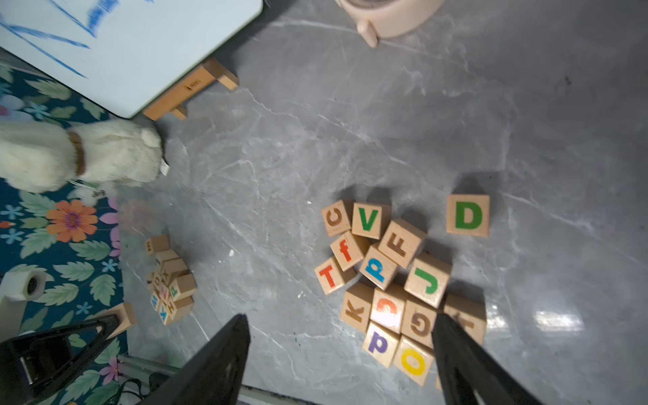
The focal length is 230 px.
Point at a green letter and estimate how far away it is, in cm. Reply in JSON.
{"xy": [464, 206], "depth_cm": 18.1}
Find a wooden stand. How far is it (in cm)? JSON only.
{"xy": [210, 72], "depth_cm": 32.1}
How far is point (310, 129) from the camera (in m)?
0.295
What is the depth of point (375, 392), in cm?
24.8
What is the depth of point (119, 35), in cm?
29.6
